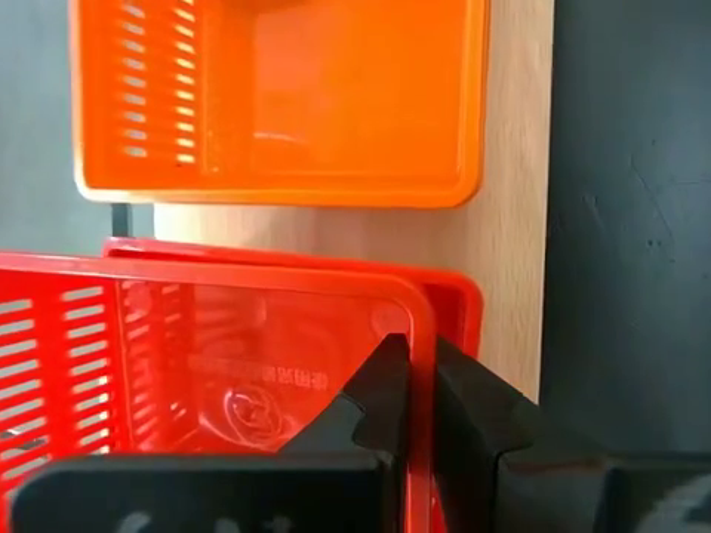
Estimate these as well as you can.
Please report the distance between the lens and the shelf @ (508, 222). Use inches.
7.8 in, roughly.
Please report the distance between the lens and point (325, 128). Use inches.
9.3 in, roughly.
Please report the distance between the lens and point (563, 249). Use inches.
12.8 in, roughly.
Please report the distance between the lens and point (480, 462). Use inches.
2.5 in, roughly.
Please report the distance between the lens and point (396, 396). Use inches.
2.9 in, roughly.
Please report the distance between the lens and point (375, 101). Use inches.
8.9 in, roughly.
